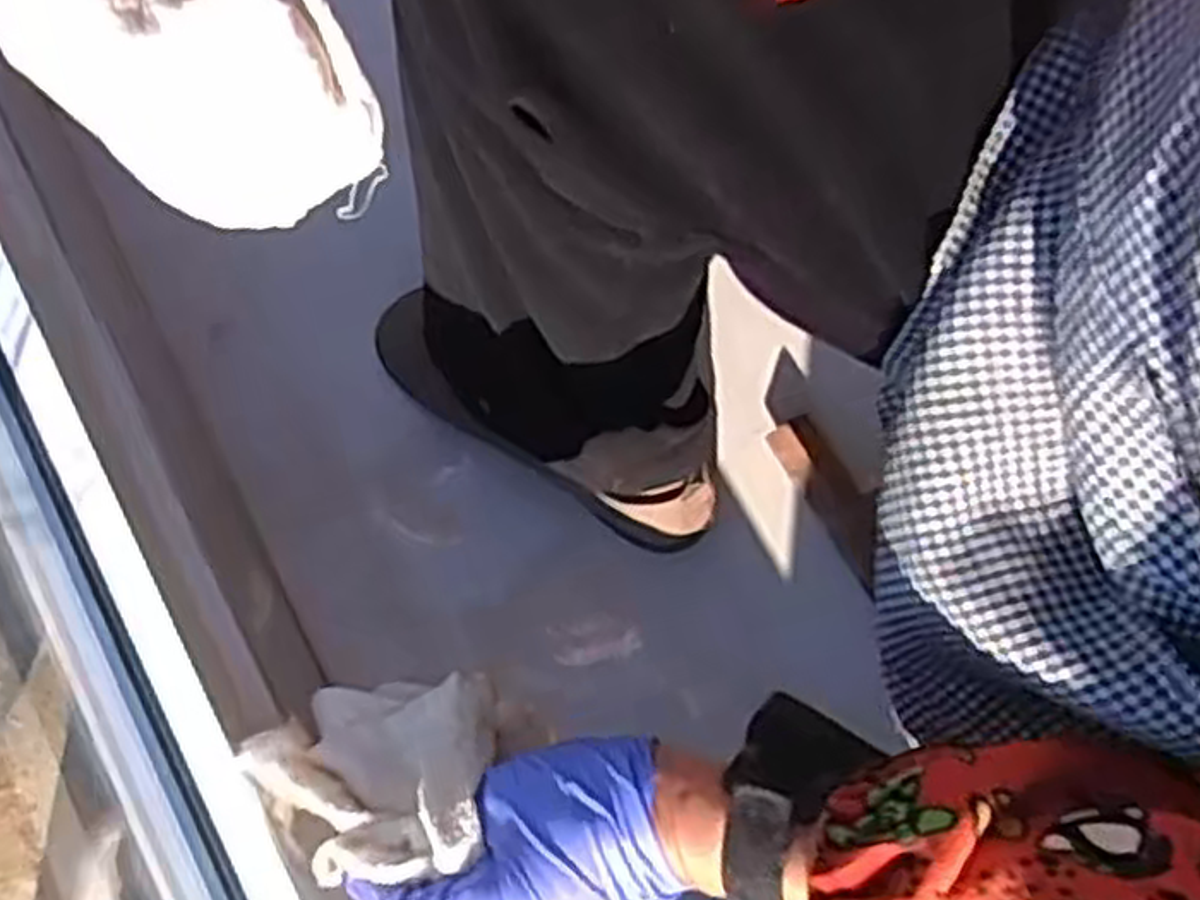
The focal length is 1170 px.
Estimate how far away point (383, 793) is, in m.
0.457
